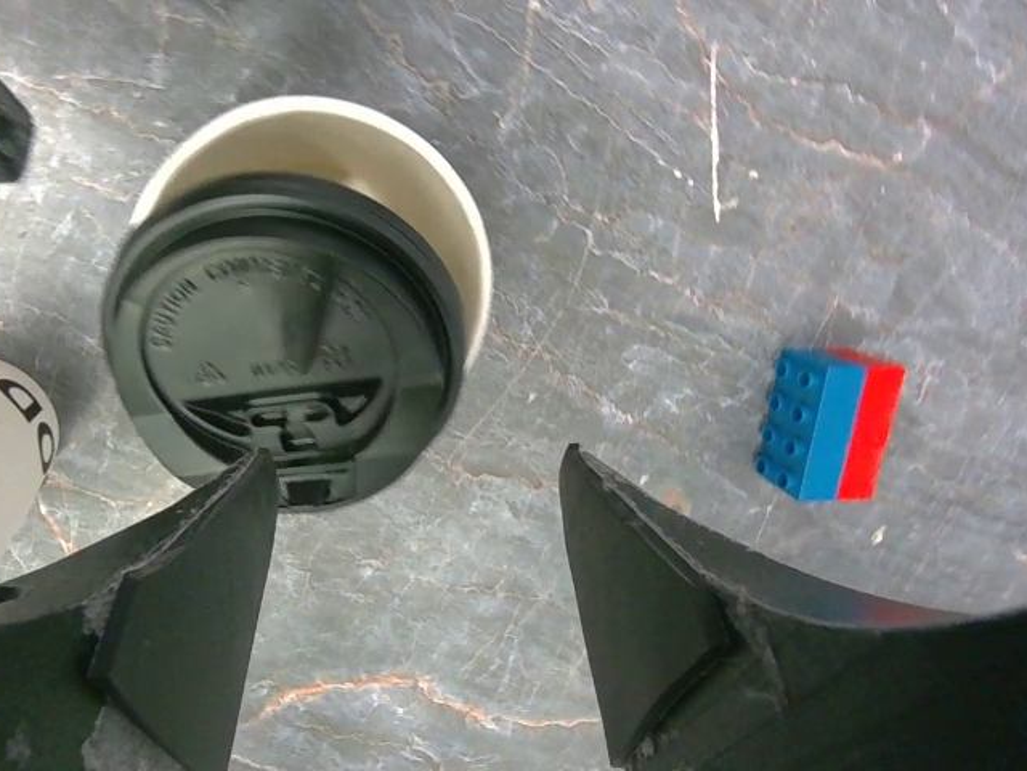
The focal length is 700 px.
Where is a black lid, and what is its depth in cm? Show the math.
Pixel: (284, 333)
Endpoints: (105, 294), (459, 381)
Apparent size = √((459 − 105)² + (381 − 294)²) = 365 px
Real size ≈ 8.6 cm
Depth = focal length × real size / apparent size = 700 × 8.6 / 365 = 16.5 cm
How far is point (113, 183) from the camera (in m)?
0.257
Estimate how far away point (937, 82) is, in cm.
29.6
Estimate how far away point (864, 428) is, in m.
0.304
